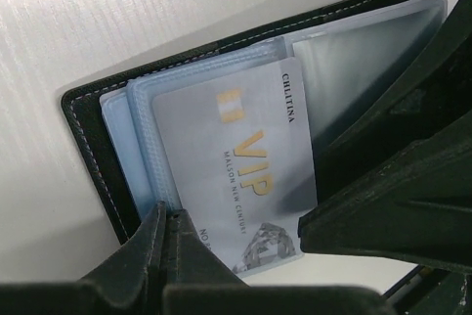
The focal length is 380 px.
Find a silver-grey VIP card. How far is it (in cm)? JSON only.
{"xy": [234, 130], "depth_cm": 14.2}
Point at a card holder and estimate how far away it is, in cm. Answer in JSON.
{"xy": [80, 102], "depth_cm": 13.1}
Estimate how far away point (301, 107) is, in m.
0.143
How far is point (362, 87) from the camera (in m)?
0.153
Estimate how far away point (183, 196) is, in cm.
14.6
